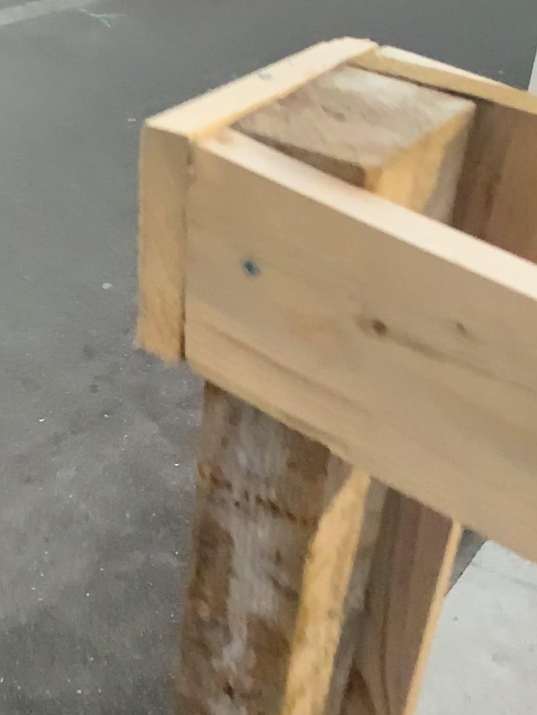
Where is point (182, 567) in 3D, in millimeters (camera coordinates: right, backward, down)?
(-146, -1833, 356)

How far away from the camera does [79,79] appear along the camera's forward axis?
4.43m

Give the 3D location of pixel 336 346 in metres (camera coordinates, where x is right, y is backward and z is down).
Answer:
(0.03, -0.52, -0.01)

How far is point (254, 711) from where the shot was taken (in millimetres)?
718

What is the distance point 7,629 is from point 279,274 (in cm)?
138

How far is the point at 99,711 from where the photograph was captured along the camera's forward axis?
161cm

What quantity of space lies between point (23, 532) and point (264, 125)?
155 centimetres

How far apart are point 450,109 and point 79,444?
174 centimetres

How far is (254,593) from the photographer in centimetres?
66

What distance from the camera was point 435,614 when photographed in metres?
1.28

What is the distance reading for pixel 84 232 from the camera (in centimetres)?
316

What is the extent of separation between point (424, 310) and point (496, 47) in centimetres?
323

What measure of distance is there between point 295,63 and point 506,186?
0.14m

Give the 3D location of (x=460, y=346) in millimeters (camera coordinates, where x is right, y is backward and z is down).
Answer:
(85, -491, -5)

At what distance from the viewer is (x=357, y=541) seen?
659 millimetres

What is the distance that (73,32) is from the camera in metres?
4.98

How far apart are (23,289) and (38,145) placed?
112 cm

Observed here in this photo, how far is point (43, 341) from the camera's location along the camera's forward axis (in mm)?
2595
